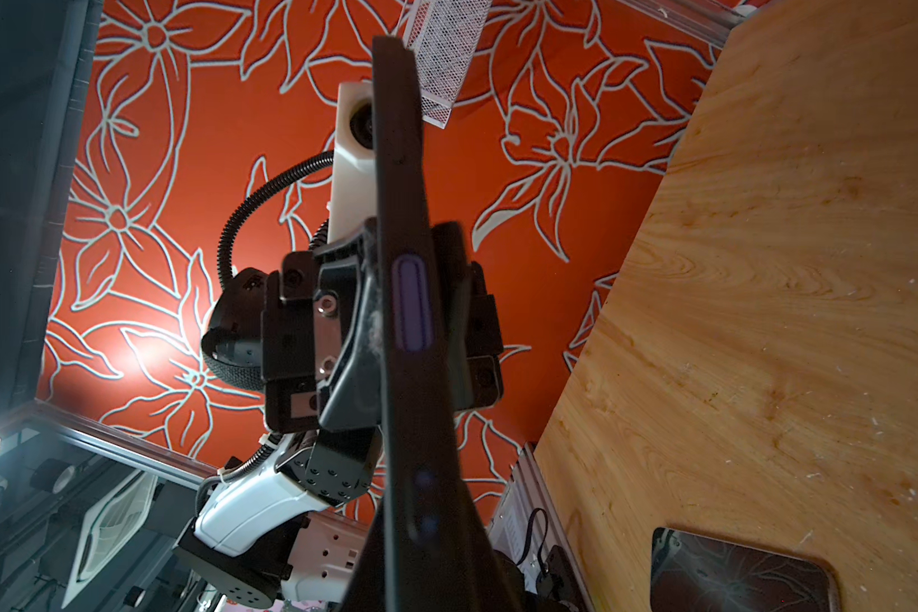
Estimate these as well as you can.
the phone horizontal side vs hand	Right.
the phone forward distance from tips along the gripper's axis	102 mm.
